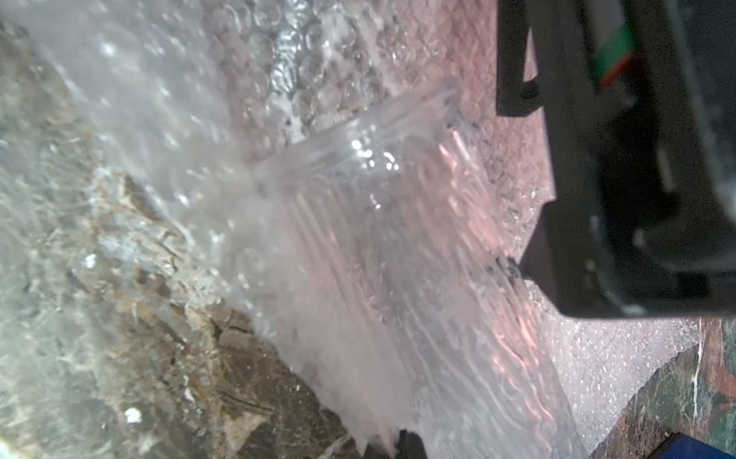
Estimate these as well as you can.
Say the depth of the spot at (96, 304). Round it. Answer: Looks like 11 cm.
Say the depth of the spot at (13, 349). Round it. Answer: Looks like 11 cm.
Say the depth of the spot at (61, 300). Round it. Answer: Looks like 11 cm.
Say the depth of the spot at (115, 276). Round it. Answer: Looks like 12 cm.
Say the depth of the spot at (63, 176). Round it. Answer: Looks like 11 cm.
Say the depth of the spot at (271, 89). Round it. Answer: Looks like 14 cm.
